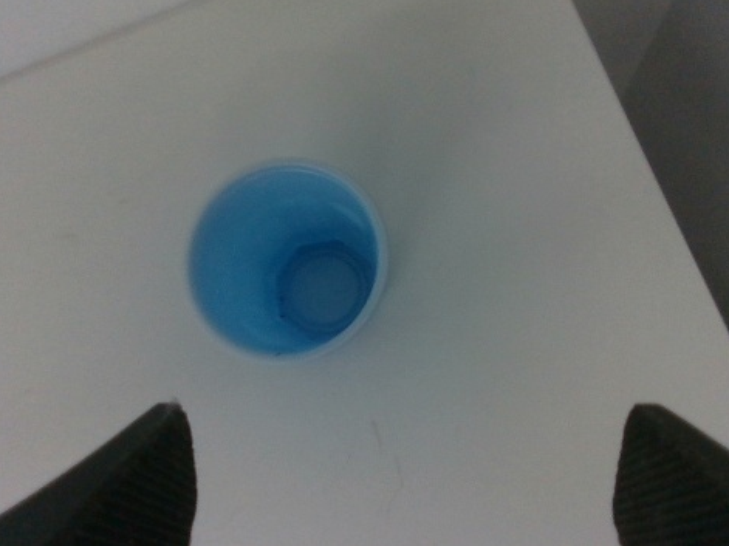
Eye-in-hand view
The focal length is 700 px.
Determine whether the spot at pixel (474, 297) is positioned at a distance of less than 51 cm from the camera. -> Yes.
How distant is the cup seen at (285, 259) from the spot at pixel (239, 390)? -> Roughly 6.1 cm.
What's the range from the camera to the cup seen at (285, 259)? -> Somewhere near 30.7 cm.
